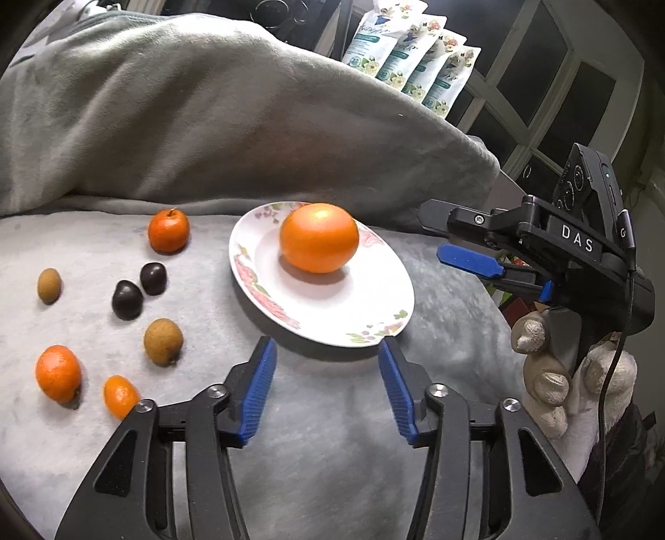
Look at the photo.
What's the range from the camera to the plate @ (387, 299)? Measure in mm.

244 mm

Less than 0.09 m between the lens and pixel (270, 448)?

nope

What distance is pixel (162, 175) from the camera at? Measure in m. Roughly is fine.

0.21 m

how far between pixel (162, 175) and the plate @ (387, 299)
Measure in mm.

266 mm

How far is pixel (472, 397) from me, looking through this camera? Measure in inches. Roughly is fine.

8 in

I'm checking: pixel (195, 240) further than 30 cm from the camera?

nope

